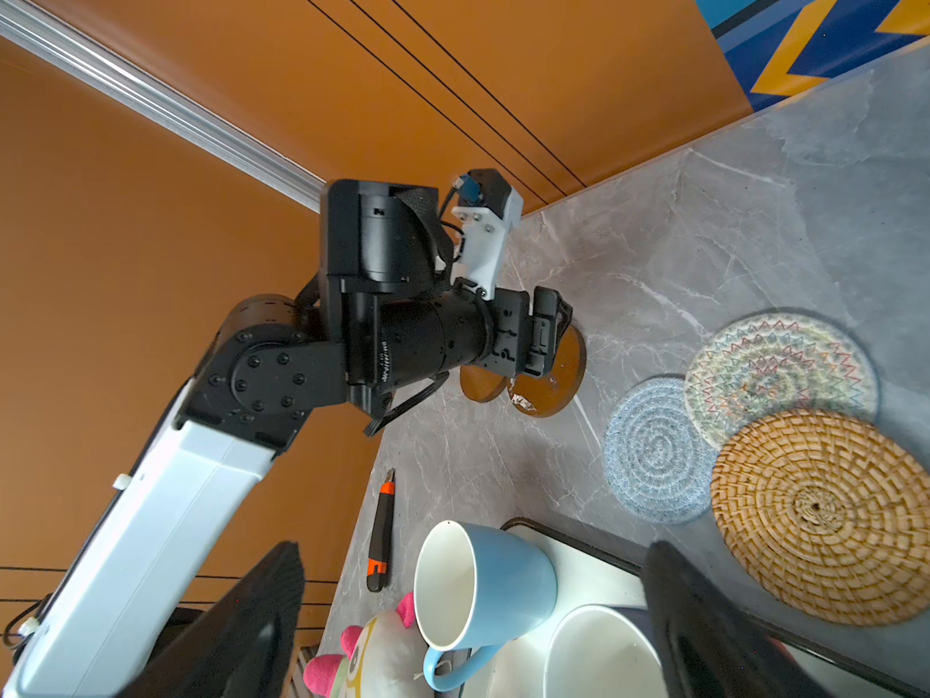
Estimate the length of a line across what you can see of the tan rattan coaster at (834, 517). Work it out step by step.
True span ~ 10.4 cm
Edge pixels: (773, 594), (894, 443)
Apparent span = sqrt((894 - 773)**2 + (594 - 443)**2) = 193 px
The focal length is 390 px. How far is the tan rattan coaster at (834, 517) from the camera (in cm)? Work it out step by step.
Depth = focal length * true span / apparent span = 390 * 10.4 / 193 = 21.0 cm
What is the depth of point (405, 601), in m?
0.442
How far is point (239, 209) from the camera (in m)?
0.675
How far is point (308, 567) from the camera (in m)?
0.705
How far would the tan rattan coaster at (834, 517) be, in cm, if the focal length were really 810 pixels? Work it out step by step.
Depth = focal length * true span / apparent span = 810 * 10.4 / 193 = 43.6 cm
